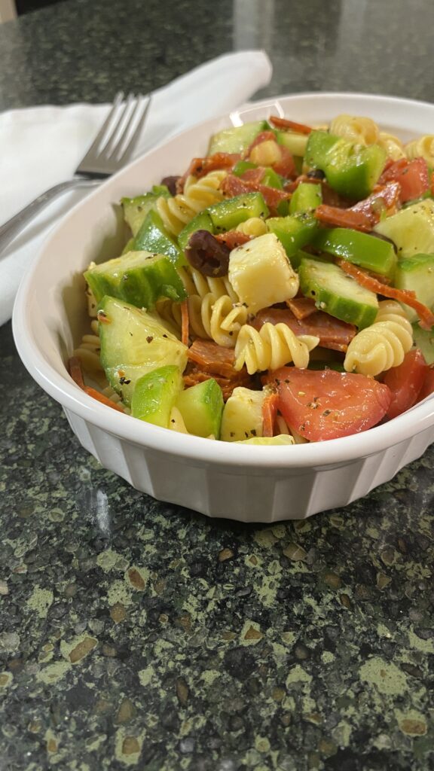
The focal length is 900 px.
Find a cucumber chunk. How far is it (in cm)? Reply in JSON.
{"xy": [133, 345], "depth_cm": 30.8}
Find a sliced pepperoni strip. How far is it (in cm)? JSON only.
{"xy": [311, 326], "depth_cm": 32.3}
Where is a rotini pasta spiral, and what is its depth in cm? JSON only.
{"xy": [272, 348], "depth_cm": 31.0}
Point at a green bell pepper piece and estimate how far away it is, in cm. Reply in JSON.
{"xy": [359, 249], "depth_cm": 33.0}
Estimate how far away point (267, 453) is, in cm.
26.1
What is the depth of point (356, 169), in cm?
36.2
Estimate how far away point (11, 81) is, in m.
0.576
